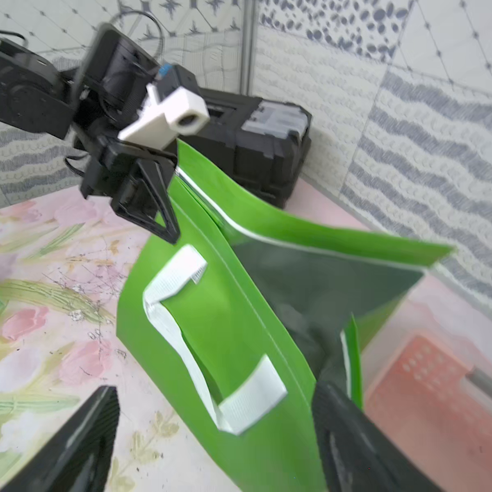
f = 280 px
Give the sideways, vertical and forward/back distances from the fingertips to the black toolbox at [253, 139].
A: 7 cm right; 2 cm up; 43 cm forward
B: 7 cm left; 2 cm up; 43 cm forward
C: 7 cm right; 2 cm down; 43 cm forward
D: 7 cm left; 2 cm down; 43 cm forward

A

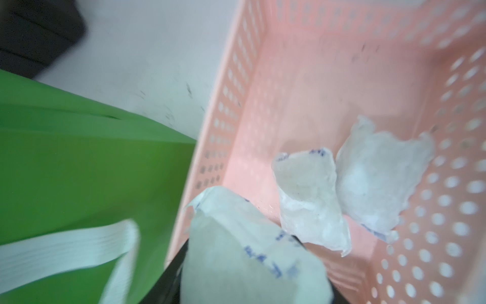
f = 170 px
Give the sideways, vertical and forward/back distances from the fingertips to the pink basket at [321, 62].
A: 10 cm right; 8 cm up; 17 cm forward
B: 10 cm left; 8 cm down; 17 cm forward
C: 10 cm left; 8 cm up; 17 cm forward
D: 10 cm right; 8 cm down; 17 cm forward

A

